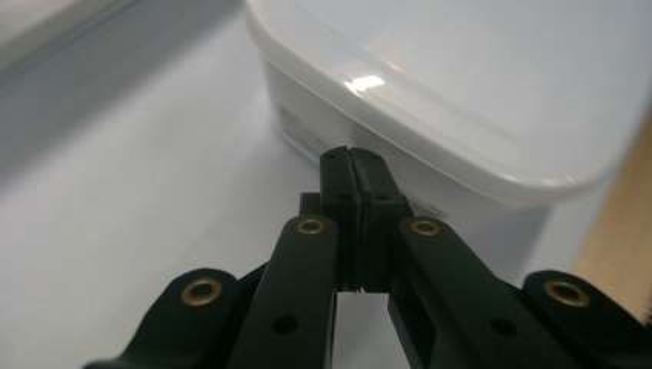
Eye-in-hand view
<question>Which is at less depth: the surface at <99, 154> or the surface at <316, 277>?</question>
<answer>surface at <316, 277></answer>
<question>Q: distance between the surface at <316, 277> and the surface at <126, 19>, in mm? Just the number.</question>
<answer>179</answer>
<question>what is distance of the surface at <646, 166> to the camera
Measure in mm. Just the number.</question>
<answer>168</answer>
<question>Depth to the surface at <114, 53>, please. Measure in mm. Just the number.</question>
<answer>161</answer>
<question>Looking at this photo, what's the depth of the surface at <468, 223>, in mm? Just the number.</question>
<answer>141</answer>
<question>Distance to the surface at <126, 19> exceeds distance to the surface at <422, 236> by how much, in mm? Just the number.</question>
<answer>96</answer>
